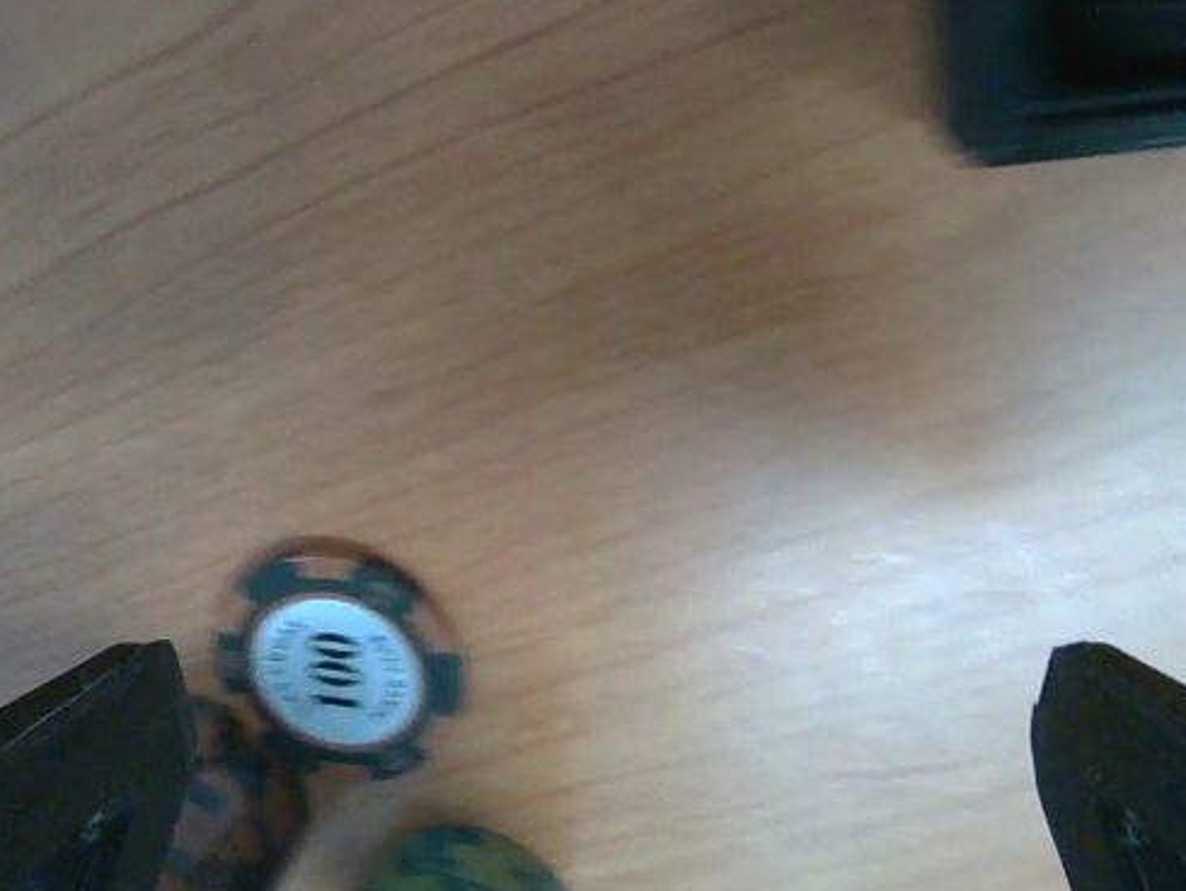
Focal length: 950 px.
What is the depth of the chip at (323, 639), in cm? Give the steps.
True size: about 4.1 cm
Opposite edges: (265, 555), (413, 768)
Size in the image = sqrt((413 - 265)^2 + (768 - 555)^2) = 259 px
Depth = focal length * true size / size in the image = 950 * 4.1 / 259 = 15.0 cm
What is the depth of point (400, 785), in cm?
15.1
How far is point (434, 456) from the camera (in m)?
0.134
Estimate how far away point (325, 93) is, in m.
0.122
